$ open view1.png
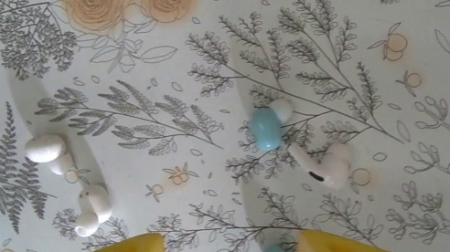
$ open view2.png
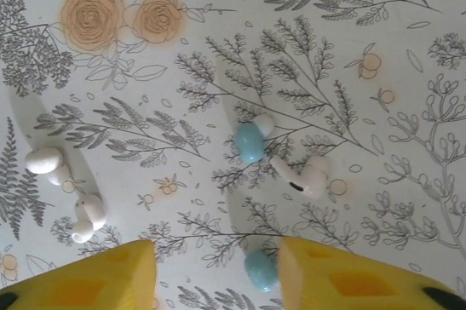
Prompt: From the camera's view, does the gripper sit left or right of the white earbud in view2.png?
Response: Right

